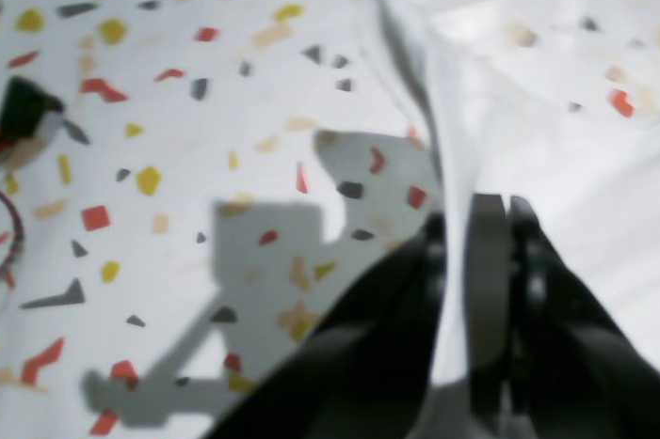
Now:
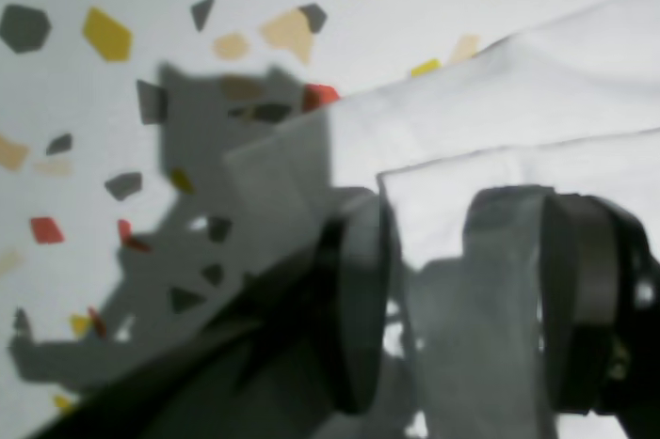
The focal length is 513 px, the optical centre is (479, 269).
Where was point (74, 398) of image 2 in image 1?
out of view
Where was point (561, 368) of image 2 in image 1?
on the gripper
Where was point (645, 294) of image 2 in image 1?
on the gripper
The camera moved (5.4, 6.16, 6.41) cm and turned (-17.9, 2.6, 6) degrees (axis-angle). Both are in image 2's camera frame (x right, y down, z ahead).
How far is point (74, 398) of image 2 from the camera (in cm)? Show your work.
Match in image 1: out of view, so can't triangulate
Depth by eye ≈ 15.5 cm
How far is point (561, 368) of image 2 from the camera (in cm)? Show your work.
Match in image 1: it moves with the camera, so can't triangulate
Depth by eye ≈ 8.7 cm
